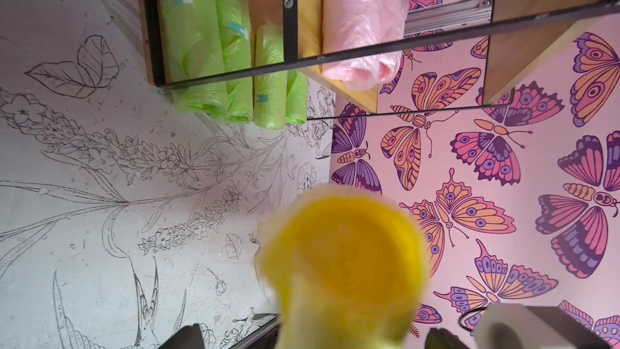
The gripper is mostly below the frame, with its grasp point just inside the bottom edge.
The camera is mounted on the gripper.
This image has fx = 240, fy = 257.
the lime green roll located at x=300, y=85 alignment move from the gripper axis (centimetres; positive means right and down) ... [-2.8, -7.6]
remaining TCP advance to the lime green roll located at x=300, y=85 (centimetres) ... 40.4
